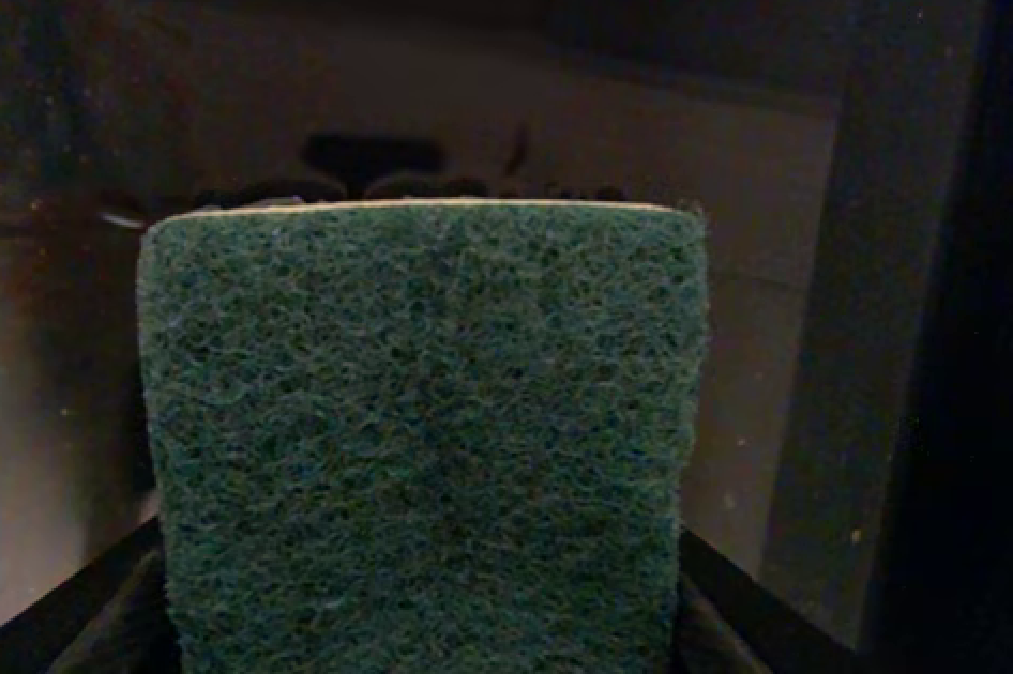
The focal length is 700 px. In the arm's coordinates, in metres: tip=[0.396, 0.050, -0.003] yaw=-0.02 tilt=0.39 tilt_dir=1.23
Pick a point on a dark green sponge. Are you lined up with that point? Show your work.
Dark green sponge: pixel (420, 356)
Going straight down, the gripper lands at: (405, 536)
Gap right in the picture ≈ -0.002 m
Gap up in the picture ≈ 0.030 m
Picture right, in the arm's axes = (cos(yaw), sin(yaw)) = (cos(-0.02), sin(-0.02)) = (1.000, -0.020)
Picture up, in the arm's axes = (-sin(yaw), cos(yaw)) = (0.020, 1.000)
Move = gap right × picture right + gap up × picture up = -0.002 × (1.000, -0.020) + 0.030 × (0.020, 1.000) = (-0.001, 0.030) m
Target = tip + move = (0.396, 0.050) + (-0.001, 0.030) = (0.395, 0.080) m
Length of the move = √((-0.001)² + 0.030²) = 0.030 m
Lined up (within 0.02 m)? 0.030 ≥ 0.02, so no
